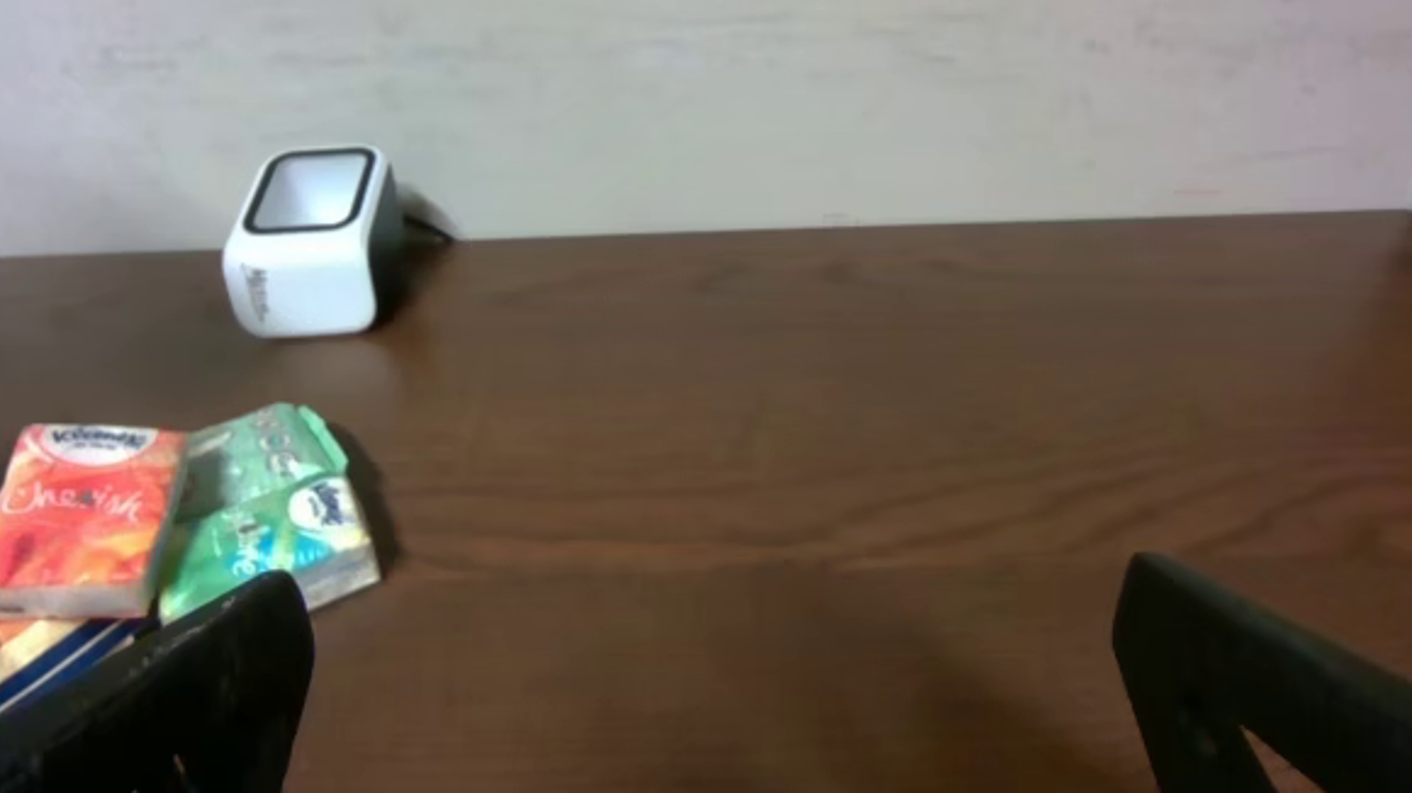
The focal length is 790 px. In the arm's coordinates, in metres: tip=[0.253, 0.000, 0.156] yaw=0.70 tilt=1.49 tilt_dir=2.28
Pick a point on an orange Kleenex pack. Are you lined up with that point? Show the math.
Orange Kleenex pack: pixel (64, 553)
Spot straight below the gripper: below the picture
Error right in the picture ≈ -0.217 m
Error up in the picture ≈ 0.125 m
Picture right, in the arm's axes = (cos(yaw), sin(yaw)) = (cos(0.70), sin(0.70)) = (0.765, 0.644)
Picture up, in the arm's axes = (-sin(yaw), cos(yaw)) = (-0.644, 0.765)
Move = error right * picture right + error up * picture up = -0.217 * (0.765, 0.644) + 0.125 * (-0.644, 0.765) = (-0.247, -0.044) m
New position = tip + move = (0.253, 0.000) + (-0.247, -0.044) = (0.006, -0.044) m
Distance to move = sqrt((-0.247)^2 + (-0.044)^2) = 0.251 m
Lined up (within 0.02 m)? 0.251 >= 0.02, so no
